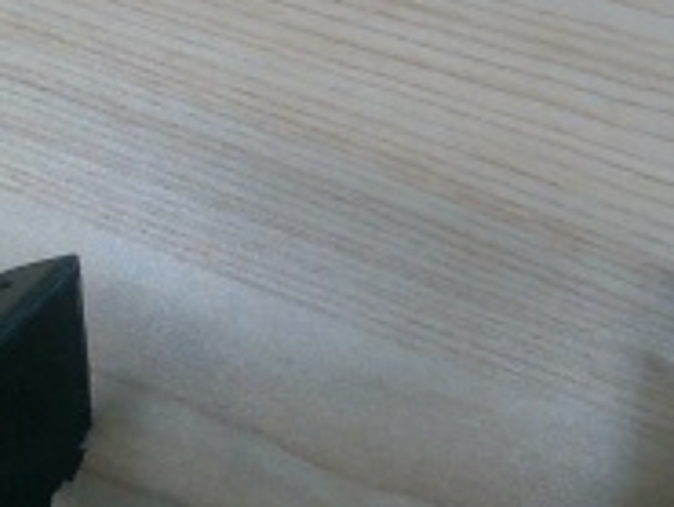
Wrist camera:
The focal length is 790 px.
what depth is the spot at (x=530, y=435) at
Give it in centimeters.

10.0 centimeters or so.

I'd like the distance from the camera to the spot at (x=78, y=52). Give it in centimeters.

13.0 centimeters or so.

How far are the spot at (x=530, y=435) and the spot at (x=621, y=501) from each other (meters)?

The distance is about 0.013 meters.

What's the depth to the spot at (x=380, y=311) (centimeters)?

Roughly 10.8 centimeters from the viewpoint.

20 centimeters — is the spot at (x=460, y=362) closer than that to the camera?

Yes

